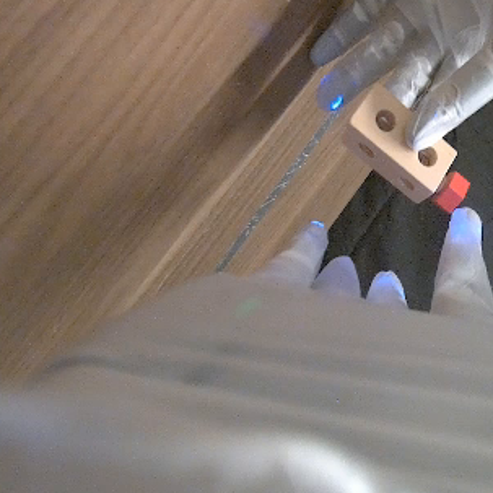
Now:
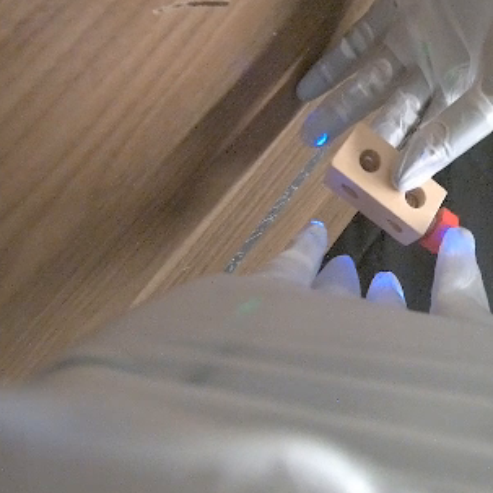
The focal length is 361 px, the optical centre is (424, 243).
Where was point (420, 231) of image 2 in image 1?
[432, 189]
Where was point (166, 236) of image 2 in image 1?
[190, 199]
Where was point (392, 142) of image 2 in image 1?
[406, 103]
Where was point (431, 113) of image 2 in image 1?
[443, 74]
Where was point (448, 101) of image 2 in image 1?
[458, 63]
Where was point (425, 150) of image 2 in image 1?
[437, 110]
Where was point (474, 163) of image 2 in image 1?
[480, 132]
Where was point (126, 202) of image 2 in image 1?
[155, 165]
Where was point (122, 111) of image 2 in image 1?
[152, 77]
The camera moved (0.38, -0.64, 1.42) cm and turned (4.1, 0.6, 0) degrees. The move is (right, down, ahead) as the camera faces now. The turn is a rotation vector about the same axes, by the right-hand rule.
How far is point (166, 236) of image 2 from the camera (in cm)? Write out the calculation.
In image 1: (190, 199)
Lens distortion: small
With the camera's turn undone = (190, 199) rotated by (-4.1, -0.6, 0) degrees = (186, 225)
Shift in x = 186 − 166 = 20 px
Pixels from centre = 186 − 424 = -238 px
Depth = (focal length × move right − pixels from centre × move ahead) / shift = (361 × 0.38 − (-238) × 1.42) / 20 = (137.18 − (-337.96)) / 20 = 475.14 / 20 = 23.8 cm
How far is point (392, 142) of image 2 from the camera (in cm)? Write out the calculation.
In image 1: (406, 103)
Lens distortion: small, but non-square pixels can throw off triangulation
Estimated depth ≈ 21.1 cm
